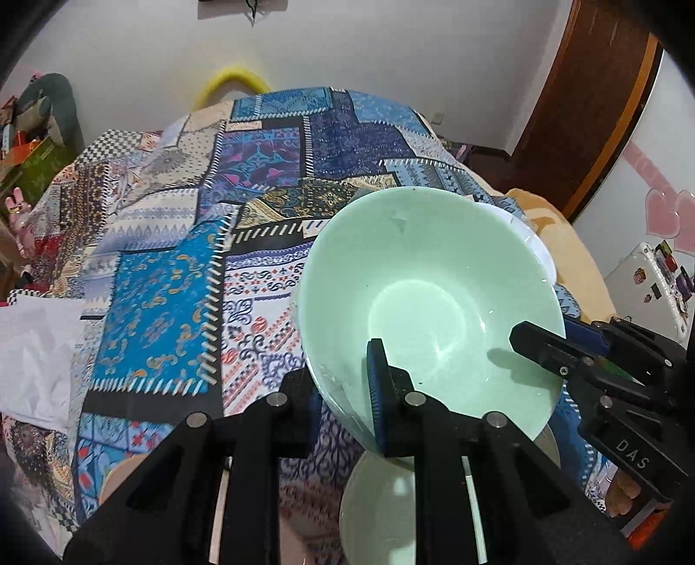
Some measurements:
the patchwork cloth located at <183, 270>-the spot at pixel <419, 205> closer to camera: the spot at pixel <419, 205>
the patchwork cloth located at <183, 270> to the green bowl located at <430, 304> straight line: 250 mm
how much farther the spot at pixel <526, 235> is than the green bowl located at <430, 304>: 142 mm
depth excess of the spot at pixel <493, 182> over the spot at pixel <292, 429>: 1578 mm
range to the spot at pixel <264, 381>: 202 mm
